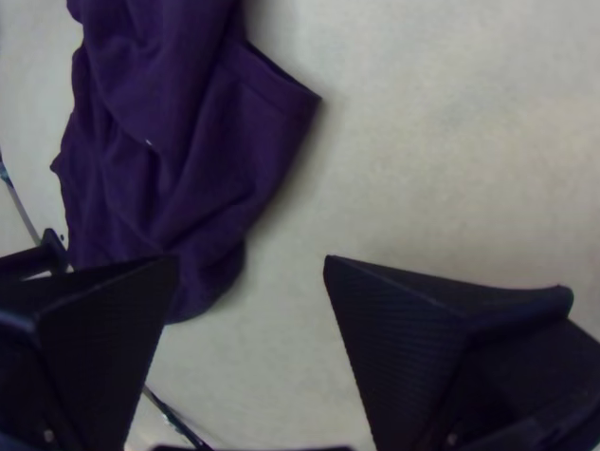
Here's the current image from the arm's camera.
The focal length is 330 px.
### Is the shirt near (178, 132) less than 88 mm out from the lens?
No

### Is the point at (475, 203) less than 320 mm out from the lens?
Yes

### Is the point at (401, 64) less than 80 mm out from the lens?
No

